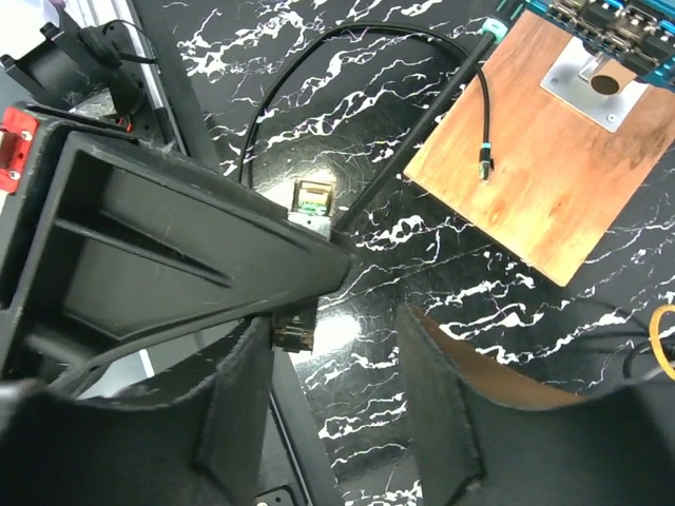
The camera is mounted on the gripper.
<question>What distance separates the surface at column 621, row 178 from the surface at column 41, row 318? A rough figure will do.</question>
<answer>53 cm</answer>
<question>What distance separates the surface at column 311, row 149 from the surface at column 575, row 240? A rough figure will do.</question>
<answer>32 cm</answer>
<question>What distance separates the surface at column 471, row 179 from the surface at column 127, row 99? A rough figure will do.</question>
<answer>41 cm</answer>
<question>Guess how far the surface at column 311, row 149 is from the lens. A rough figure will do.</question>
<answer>50 cm</answer>
